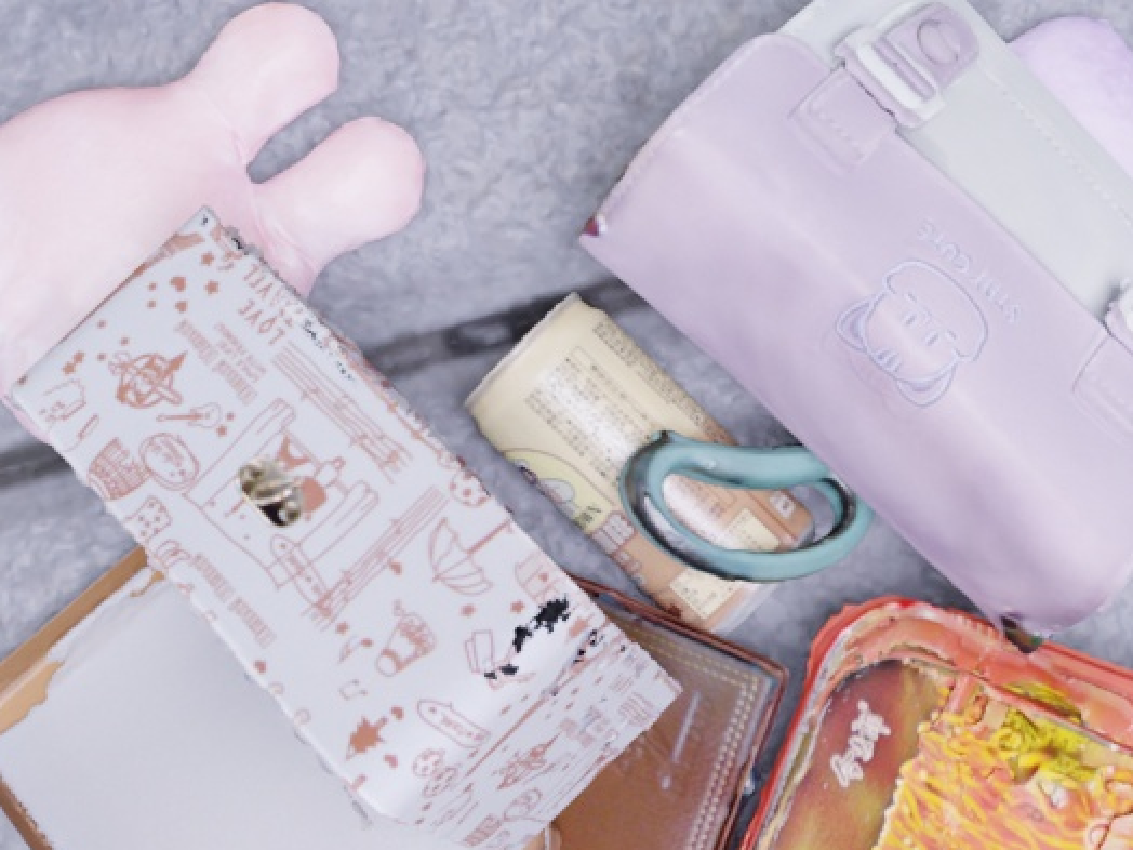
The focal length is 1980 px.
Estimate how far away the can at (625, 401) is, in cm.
66.7
